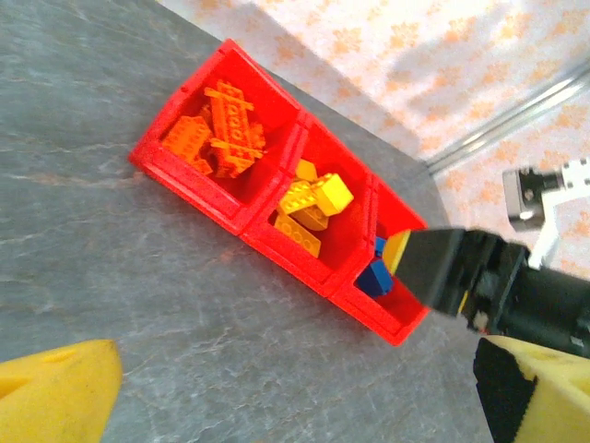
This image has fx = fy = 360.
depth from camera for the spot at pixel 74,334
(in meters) 0.249 meters.
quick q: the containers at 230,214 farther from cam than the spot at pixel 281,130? No.
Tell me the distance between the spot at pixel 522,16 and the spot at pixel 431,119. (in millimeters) 234 millimeters.
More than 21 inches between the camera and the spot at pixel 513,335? No.
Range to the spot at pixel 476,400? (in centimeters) 55.1 centimeters.
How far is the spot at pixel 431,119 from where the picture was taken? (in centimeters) 77.6 centimeters.
